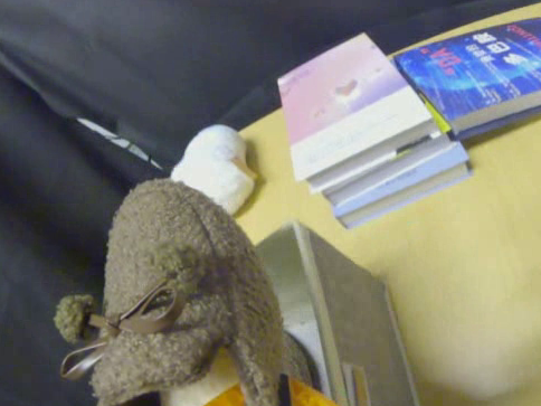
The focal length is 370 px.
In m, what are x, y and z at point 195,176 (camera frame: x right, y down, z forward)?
(-0.108, -0.045, 0.517)

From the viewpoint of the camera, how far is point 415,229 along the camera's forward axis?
37.4 cm

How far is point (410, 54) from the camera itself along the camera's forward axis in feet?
1.442

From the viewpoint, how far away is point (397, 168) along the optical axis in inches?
14.69

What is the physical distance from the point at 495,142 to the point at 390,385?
32.4cm

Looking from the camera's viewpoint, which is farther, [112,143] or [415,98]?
[112,143]

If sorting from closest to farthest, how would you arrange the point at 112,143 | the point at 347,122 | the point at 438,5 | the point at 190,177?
the point at 347,122, the point at 190,177, the point at 438,5, the point at 112,143

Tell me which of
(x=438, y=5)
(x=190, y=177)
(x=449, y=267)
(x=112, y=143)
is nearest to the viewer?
(x=449, y=267)

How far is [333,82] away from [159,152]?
56.9 centimetres

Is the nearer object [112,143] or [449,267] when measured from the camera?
[449,267]

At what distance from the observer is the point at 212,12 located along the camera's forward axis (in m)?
0.621

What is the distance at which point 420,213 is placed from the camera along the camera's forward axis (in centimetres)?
38.1

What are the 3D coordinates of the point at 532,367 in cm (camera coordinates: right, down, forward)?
(22.5, 15.2, 22.2)

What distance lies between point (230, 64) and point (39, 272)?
23.71 inches

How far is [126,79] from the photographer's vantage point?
722mm

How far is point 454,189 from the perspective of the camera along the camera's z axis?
0.370 m

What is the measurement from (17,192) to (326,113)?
1.947 feet

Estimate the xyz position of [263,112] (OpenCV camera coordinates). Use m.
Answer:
(-0.017, -0.239, 0.818)

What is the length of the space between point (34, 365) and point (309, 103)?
66.2cm

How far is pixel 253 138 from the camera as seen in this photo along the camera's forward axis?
2.161 ft

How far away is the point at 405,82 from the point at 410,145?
0.092 meters

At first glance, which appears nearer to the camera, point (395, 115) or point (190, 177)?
point (395, 115)

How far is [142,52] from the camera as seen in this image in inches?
26.60
